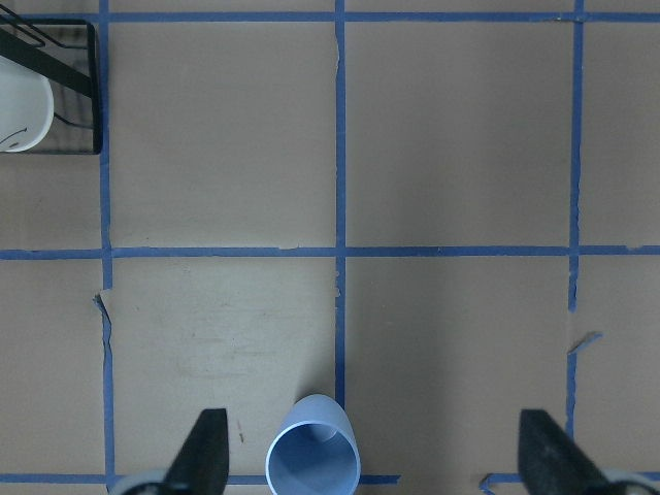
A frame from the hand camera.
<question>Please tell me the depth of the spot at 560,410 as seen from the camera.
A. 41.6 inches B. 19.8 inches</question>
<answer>B. 19.8 inches</answer>
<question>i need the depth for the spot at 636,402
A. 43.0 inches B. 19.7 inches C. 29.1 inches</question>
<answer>B. 19.7 inches</answer>
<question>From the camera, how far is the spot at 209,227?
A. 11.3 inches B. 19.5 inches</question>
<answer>B. 19.5 inches</answer>
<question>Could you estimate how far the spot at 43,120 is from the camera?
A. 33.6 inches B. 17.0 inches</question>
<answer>B. 17.0 inches</answer>
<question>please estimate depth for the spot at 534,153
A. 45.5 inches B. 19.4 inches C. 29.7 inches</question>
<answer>B. 19.4 inches</answer>
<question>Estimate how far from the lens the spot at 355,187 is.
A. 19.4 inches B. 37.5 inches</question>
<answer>A. 19.4 inches</answer>
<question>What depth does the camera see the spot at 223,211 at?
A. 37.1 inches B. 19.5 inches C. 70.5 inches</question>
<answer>B. 19.5 inches</answer>
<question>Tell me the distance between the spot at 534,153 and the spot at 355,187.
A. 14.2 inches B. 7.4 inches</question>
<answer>B. 7.4 inches</answer>
